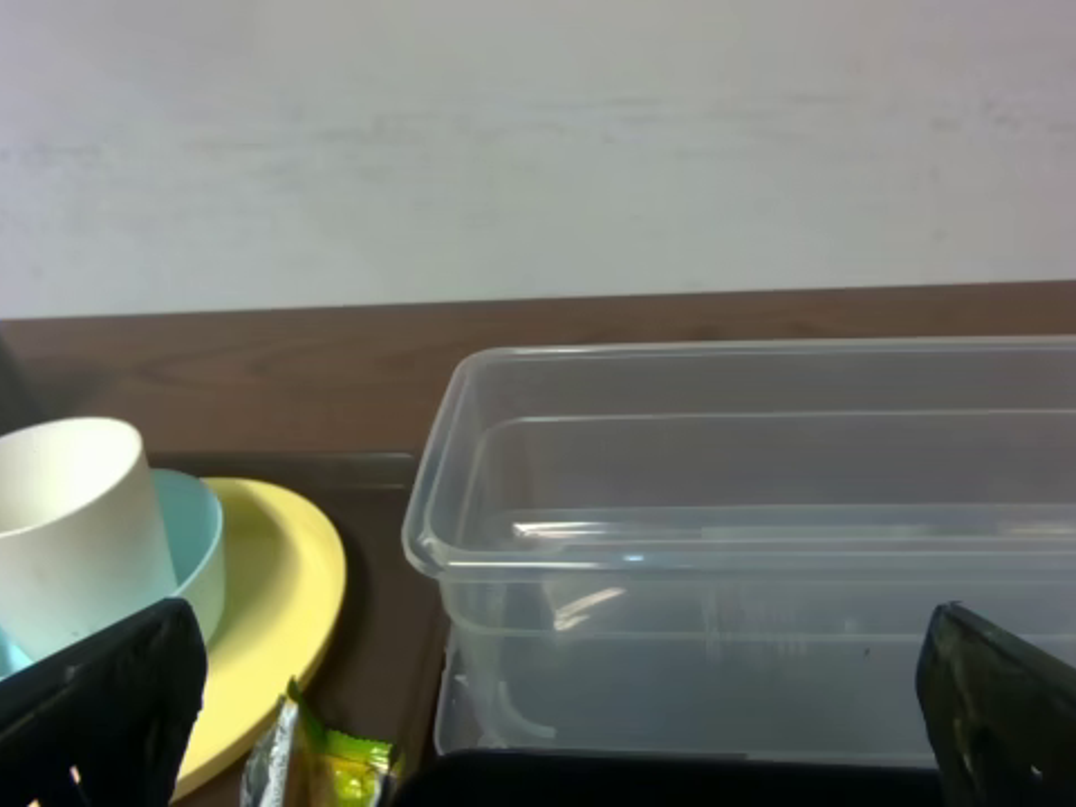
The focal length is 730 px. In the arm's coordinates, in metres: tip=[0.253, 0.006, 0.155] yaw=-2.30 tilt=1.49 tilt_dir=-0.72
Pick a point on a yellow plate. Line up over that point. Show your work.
Yellow plate: at (281, 539)
Spot straight below the gripper: below the image
Offset right in the image ≈ -0.146 m
Offset up in the image ≈ 0.205 m
Image right, in the arm's axes = (cos(yaw), sin(yaw)) = (cos(-2.30), sin(-2.30)) = (-0.666, -0.746)
Image up, in the arm's axes = (-sin(yaw), cos(yaw)) = (0.746, -0.666)
Move = offset right × image right + offset up × image up = -0.146 × (-0.666, -0.746) + 0.205 × (0.746, -0.666) = (0.250, -0.028) m
Goal = tip + move = (0.253, 0.006) + (0.250, -0.028) = (0.503, -0.022) m
Length of the move = √(0.250² + (-0.028)²) = 0.252 m
Lined up before moving (within 0.02 m)? 0.252 ≥ 0.02, so no
